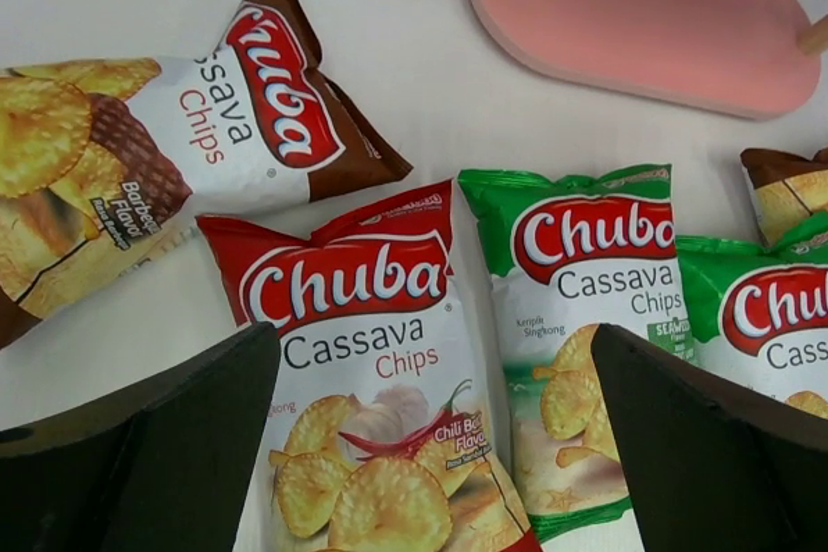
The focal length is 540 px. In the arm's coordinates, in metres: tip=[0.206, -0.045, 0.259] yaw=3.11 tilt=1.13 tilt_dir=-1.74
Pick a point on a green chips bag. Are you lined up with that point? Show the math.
Green chips bag: at (773, 317)
Going straight down, the gripper lands at: (354, 370)
Gap right in the image ≈ 0.305 m
Gap up in the image ≈ 0.046 m
Image right, in the arm's axes = (cos(yaw), sin(yaw)) = (cos(3.11), sin(3.11)) = (-1.000, 0.032)
Image up, in the arm's axes = (-sin(yaw), cos(yaw)) = (-0.032, -1.000)
Move = gap right * image right + gap up * image up = 0.305 * (-1.000, 0.032) + 0.046 * (-0.032, -1.000) = (-0.306, -0.036) m
Target = tip + move = (0.206, -0.045) + (-0.306, -0.036) = (-0.100, -0.081) m
Length of the move = sqrt((-0.306)^2 + (-0.036)^2) = 0.308 m
Lined up (within 0.02 m)? 0.308 >= 0.02, so no
